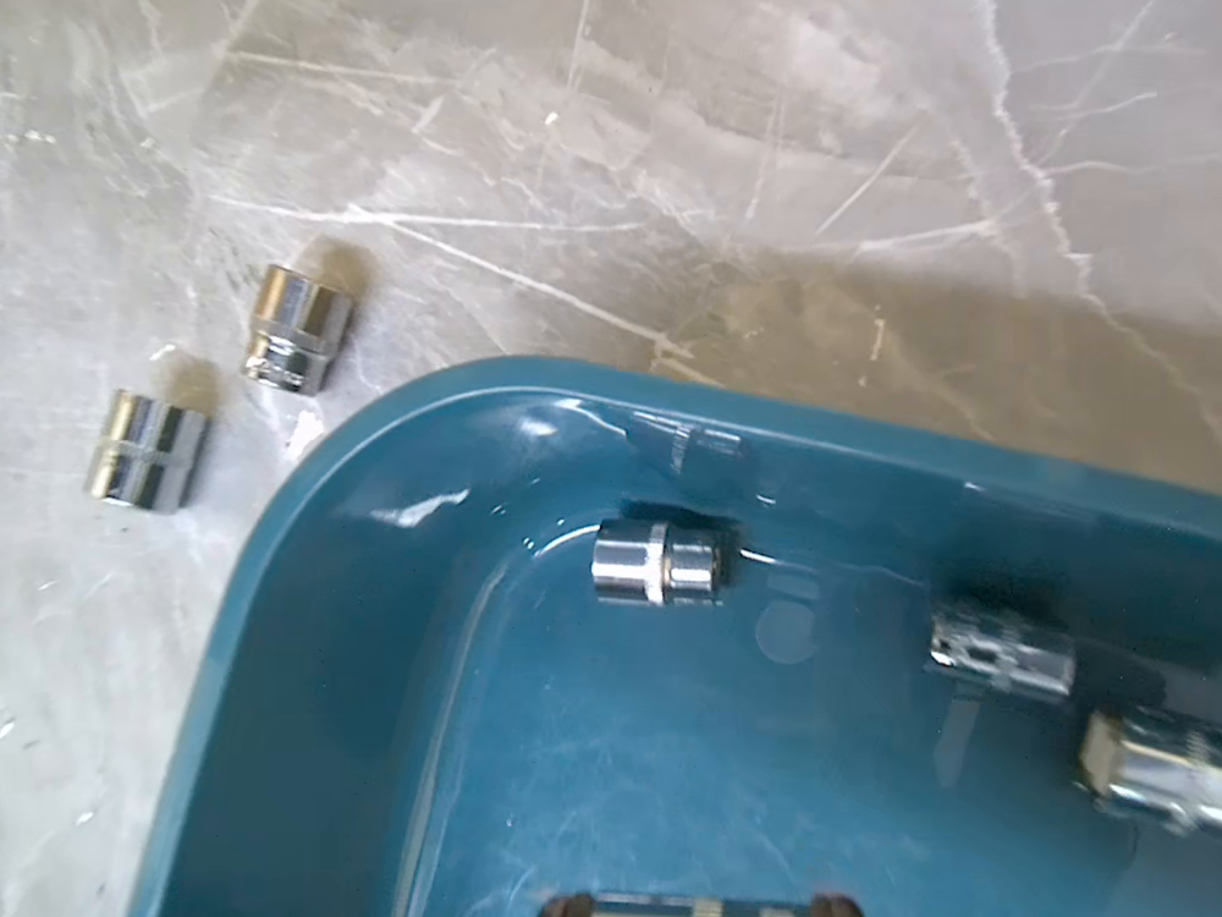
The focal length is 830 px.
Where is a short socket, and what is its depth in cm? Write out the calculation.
Pixel: (303, 313)
Edge pixels: (277, 386), (312, 281)
Apparent span = √((312 - 277)² + (386 - 281)²) = 111 px
Real span ≈ 2.5 cm
Depth = focal length · real span / apparent span = 830 · 2.5 / 111 = 18.7 cm
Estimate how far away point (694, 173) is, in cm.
19.9
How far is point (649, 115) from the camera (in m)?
0.204
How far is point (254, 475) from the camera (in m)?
0.209
